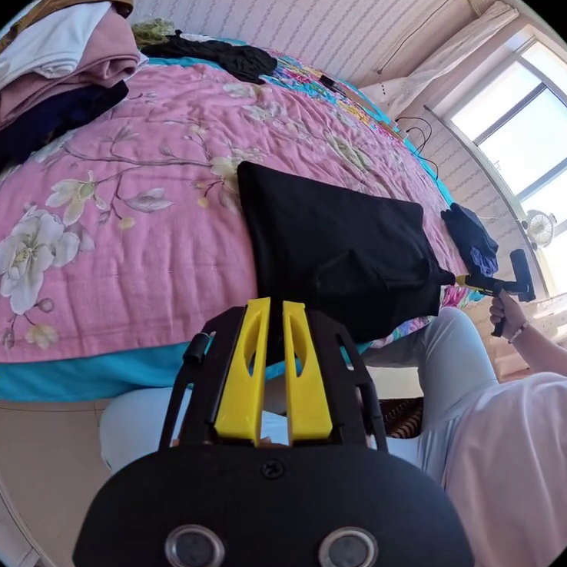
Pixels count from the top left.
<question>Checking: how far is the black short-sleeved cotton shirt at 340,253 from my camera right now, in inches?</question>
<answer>11.8in</answer>
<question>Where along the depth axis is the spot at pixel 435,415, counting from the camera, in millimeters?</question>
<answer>281mm</answer>
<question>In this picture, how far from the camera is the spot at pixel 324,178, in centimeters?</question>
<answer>38.8cm</answer>
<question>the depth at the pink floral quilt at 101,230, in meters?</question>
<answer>0.173m</answer>
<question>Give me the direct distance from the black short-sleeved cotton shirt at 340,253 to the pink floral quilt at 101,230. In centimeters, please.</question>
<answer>29.6cm</answer>
